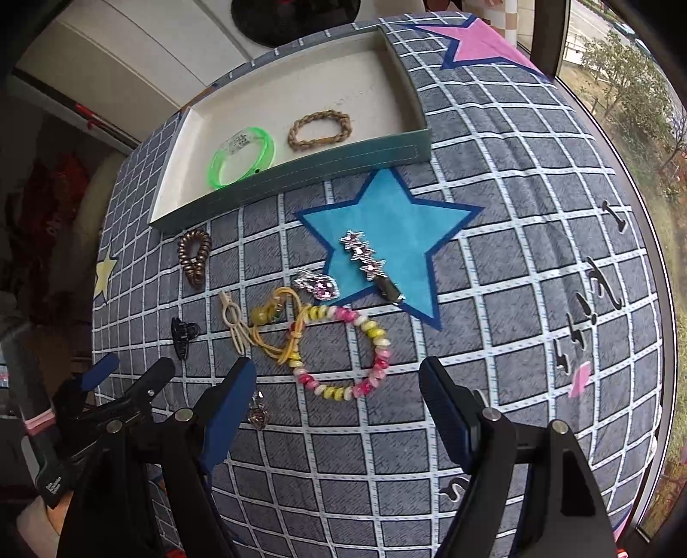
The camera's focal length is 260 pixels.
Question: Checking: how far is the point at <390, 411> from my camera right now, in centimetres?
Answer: about 15.4 centimetres

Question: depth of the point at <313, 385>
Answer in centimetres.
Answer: about 16.9 centimetres

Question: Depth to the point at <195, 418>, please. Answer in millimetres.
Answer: about 70 millimetres

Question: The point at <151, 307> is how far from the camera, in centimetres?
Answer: about 25.3 centimetres

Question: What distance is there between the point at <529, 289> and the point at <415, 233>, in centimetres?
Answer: about 8.6 centimetres

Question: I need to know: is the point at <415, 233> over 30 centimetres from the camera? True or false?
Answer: false

